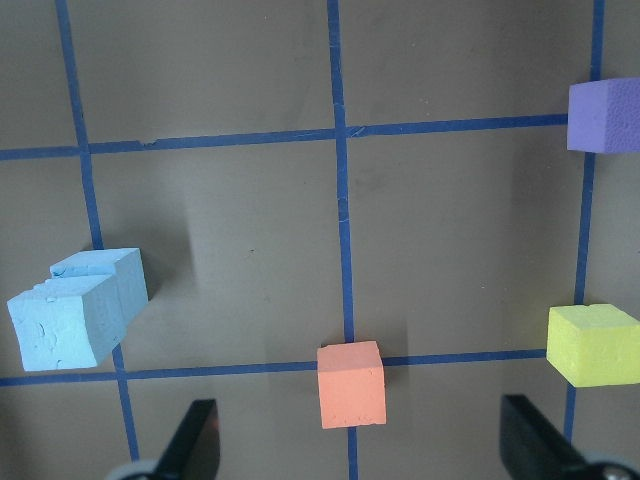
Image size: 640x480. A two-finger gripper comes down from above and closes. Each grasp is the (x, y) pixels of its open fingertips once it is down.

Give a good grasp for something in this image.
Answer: [[309, 385], [392, 377]]

